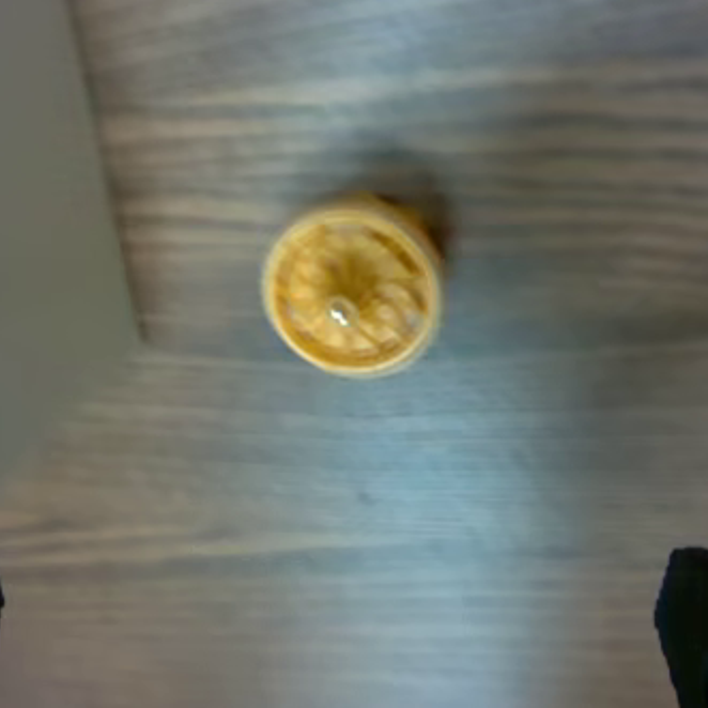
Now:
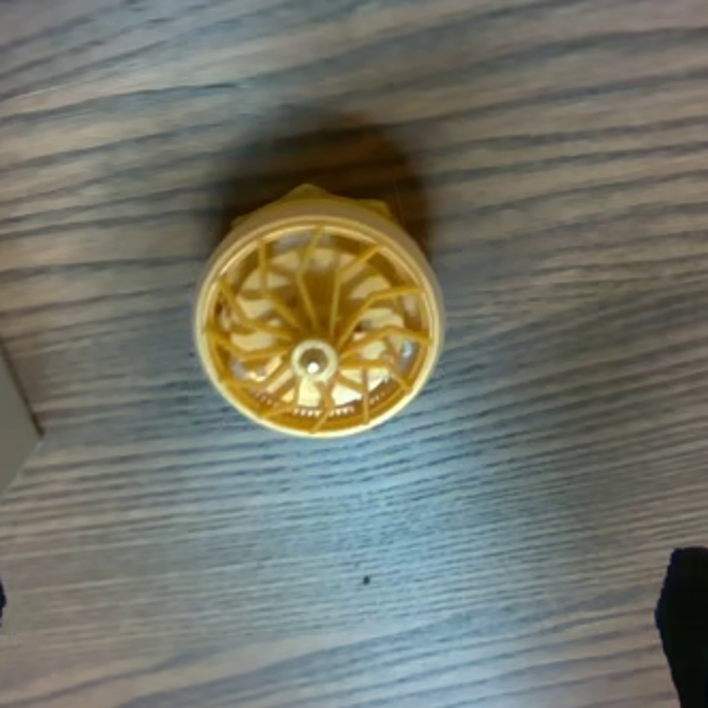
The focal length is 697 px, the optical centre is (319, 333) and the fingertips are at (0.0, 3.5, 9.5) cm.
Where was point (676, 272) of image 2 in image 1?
[636, 300]
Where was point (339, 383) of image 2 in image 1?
[357, 333]
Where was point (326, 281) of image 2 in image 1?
[357, 258]
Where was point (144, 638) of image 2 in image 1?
[189, 510]
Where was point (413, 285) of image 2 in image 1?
[421, 272]
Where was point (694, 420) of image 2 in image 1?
[637, 418]
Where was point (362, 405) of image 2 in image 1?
[372, 353]
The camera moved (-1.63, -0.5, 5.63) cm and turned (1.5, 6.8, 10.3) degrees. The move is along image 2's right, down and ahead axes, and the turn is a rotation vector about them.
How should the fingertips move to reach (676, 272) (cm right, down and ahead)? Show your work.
In image 1: (636, 300)
Lens distortion: small
Corrected for the turn = (636, 300) rotated by (-1.5, -6.8, -10.3) degrees = (532, 273)
Parallax in x = 532 - 676 = -144 px
Pixels from centre = 532 - 319 = 213 px
Depth = (focal length * move right - pixels from centre * move ahead) / parallax = (697 * (-1.63) - 213 * 5.63) / (-144) = (-1136.11 - 1199.19) / (-144) = -2335.3 / (-144) = 16.2 cm
Right of the camera = (x - centre x) * depth / focal length = (676 - 319) * 16.2 / 697 = 8.3 cm
Down from the camera = (y - centre y) * depth / focal length = (272 - 333) * 16.2 / 697 = -1.4 cm
From the fingertips = (right, down, depth) - fingertips = (8.3, -1.4, 16.2) - (0.0, 3.5, 9.5) = (8.3, -4.9, 6.7) cm
Between the fingers? no
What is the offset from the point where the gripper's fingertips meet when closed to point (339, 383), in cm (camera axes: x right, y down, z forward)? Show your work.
In image 1: (357, 333)
Lens distortion: small
Corrected for the turn = (357, 333) rotated by (-1.5, -6.8, -10.3) degrees = (276, 352)
Parallax in x = 276 - 339 = -63 px
Pixels from centre = 276 - 319 = -43 px
Depth = (focal length * move right - pixels from centre * move ahead) / parallax = (697 * (-1.63) - (-43) * 5.63) / (-63) = (-1136.11 - (-242.09)) / (-63) = -894.02 / (-63) = 14.2 cm
Right of the camera = (x - centre x) * depth / focal length = (339 - 319) * 14.2 / 697 = 0.4 cm
Down from the camera = (y - centre y) * depth / focal length = (383 - 333) * 14.2 / 697 = 1.0 cm
From the fingertips = (right, down, depth) - fingertips = (0.4, 1.0, 14.2) - (0.0, 3.5, 9.5) = (0.4, -2.5, 4.7) cm
Between the fingers? no
